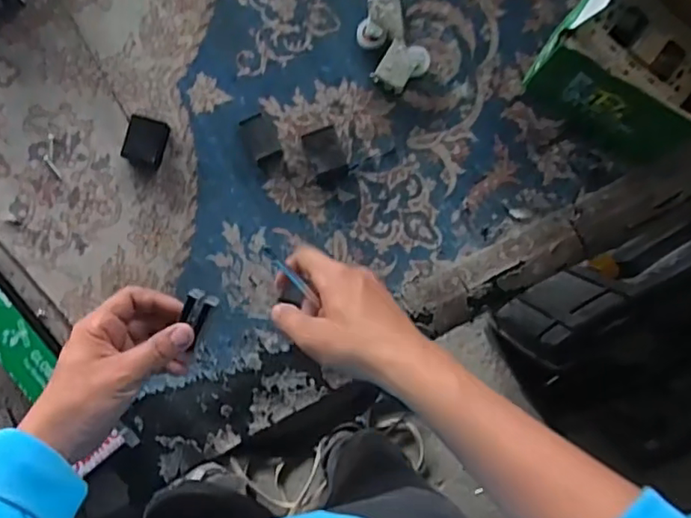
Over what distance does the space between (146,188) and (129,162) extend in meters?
0.031

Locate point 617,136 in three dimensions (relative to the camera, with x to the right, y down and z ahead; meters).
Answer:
(0.252, -0.114, 0.552)

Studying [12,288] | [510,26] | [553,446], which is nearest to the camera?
[553,446]

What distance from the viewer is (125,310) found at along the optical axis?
0.433m

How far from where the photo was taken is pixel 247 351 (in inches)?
21.25

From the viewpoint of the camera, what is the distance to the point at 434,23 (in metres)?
0.574

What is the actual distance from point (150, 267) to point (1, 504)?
249 mm

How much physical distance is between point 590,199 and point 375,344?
0.947 ft

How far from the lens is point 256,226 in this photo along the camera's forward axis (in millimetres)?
550

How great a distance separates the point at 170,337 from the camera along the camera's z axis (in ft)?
1.350

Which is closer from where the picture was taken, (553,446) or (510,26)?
(553,446)

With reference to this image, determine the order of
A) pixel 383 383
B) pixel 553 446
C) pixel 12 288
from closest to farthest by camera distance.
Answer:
pixel 553 446
pixel 383 383
pixel 12 288

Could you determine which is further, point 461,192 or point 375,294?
point 461,192

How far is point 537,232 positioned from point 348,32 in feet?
0.868

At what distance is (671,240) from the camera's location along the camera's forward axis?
97.0 cm

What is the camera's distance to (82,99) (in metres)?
0.557

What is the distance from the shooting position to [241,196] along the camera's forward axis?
552 mm

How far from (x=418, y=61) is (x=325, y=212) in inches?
6.63

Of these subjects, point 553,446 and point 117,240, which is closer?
point 553,446

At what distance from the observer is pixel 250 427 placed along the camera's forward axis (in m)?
0.532

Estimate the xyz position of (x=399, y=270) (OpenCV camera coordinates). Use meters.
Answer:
(0.050, 0.011, 0.549)

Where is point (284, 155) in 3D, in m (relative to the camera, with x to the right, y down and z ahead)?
(-0.059, -0.100, 0.555)

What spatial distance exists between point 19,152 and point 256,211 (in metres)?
0.240
